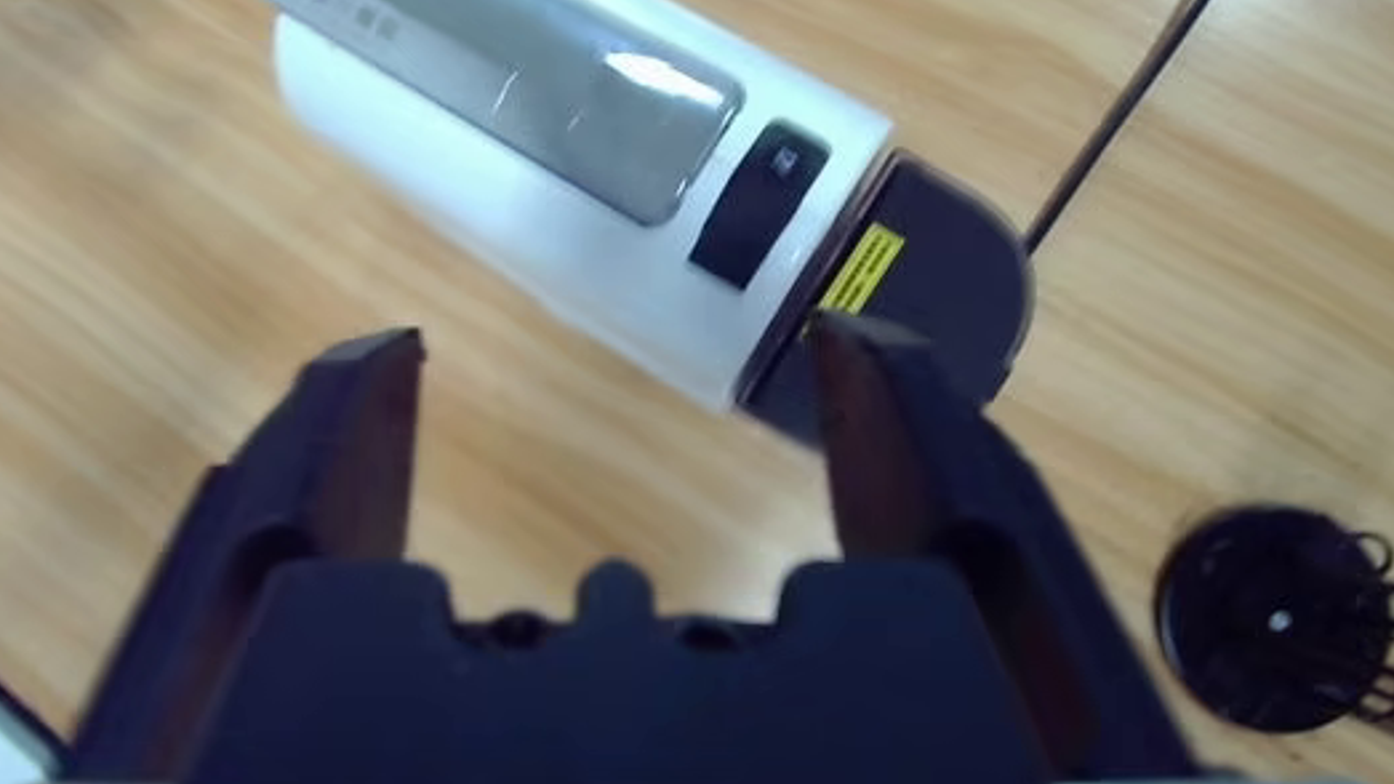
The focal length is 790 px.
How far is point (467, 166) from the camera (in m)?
0.26
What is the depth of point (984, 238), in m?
0.27
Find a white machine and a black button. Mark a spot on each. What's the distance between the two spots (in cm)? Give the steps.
White machine: pixel (646, 166), depth ~ 23.3 cm
Black button: pixel (782, 166), depth ~ 22.6 cm
Offset in the image plane ~ 3.9 cm
Depth offset = 23.3 - 22.6 = 0.7 cm
Distance = sqrt(offset in the image plane**2 + depth offset**2) = sqrt(3.9**2 + 0.7**2) = 4.0 cm
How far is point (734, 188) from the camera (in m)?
0.23
